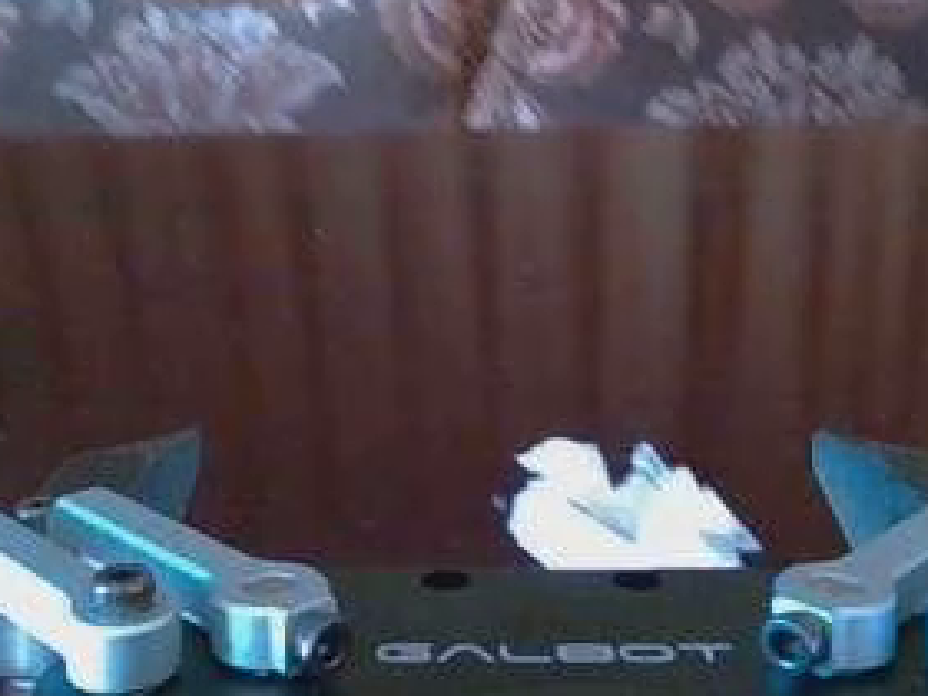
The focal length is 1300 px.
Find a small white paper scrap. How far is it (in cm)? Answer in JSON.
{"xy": [575, 515], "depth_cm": 28.5}
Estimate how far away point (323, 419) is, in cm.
32.6
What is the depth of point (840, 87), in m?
1.335
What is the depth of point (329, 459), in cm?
31.0
